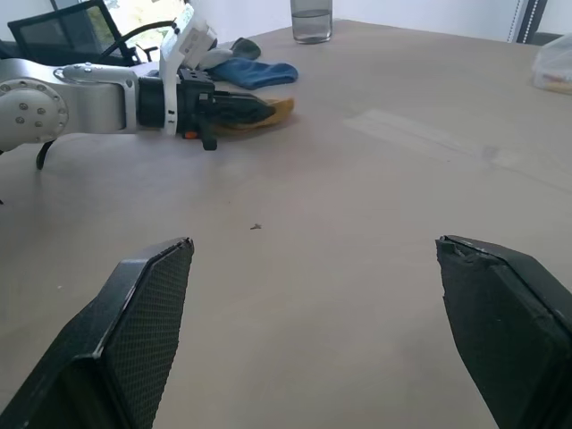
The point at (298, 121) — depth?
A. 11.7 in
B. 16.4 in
B. 16.4 in
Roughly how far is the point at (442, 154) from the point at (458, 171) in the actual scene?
1.3 in
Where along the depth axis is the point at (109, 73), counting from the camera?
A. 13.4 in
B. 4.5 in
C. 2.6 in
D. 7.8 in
A. 13.4 in
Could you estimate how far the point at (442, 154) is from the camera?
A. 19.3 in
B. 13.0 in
B. 13.0 in
